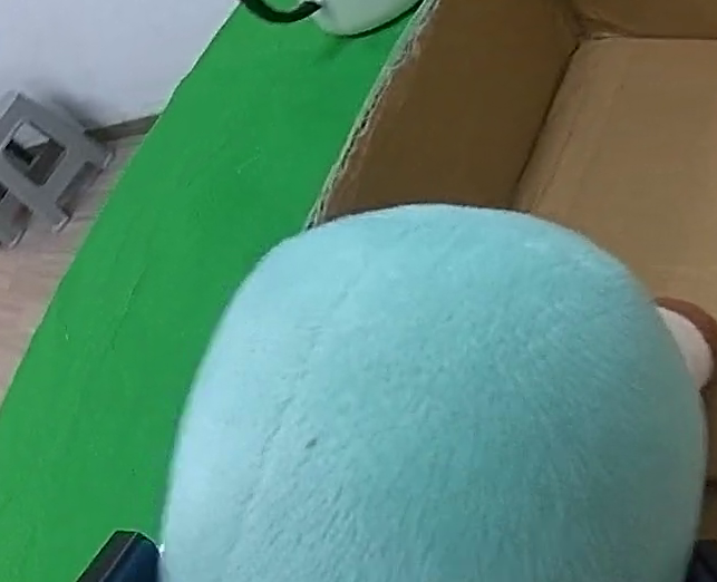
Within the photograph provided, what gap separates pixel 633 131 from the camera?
25.2 centimetres

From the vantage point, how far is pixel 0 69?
268.4 cm

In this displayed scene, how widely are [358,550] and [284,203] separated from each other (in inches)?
12.83

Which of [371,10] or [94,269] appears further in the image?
[94,269]

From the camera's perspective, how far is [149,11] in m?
2.015

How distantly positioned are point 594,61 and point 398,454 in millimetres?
256

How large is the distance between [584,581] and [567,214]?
0.186 metres

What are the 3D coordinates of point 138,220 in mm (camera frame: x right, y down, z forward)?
(-165, -55, 501)

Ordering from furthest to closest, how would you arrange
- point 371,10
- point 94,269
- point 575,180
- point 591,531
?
point 94,269
point 371,10
point 575,180
point 591,531

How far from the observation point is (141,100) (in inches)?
99.22

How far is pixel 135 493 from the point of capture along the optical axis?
33.8 cm

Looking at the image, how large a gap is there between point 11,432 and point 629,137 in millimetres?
453

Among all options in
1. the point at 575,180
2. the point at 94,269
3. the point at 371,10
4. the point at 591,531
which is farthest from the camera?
the point at 94,269

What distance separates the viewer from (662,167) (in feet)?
0.774

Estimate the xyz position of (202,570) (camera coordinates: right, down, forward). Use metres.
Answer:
(-0.023, 0.040, 0.092)

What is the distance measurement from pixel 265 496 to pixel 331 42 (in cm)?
43.5

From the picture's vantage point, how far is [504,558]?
0.268 feet

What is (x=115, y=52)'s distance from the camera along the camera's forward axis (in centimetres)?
228.9

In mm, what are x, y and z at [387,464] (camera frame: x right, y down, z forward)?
(4, 22, 85)

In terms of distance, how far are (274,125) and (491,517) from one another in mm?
402

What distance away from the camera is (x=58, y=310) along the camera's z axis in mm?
509

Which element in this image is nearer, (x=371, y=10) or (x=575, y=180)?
(x=575, y=180)
